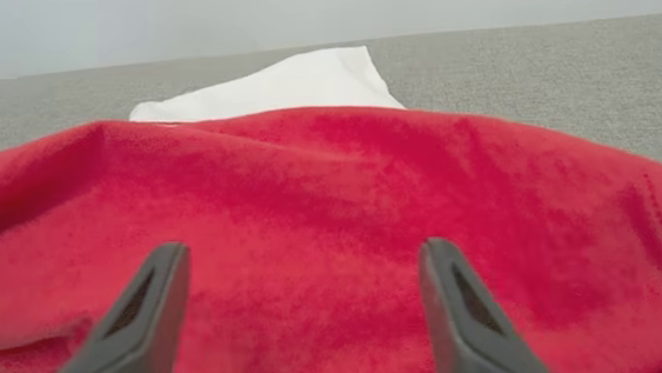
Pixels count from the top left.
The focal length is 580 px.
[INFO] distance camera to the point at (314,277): 159 millimeters
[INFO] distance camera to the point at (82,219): 183 millimeters
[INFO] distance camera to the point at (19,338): 170 millimeters
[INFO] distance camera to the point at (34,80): 419 millimeters
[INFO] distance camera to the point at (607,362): 126 millimeters
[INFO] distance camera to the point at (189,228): 175 millimeters
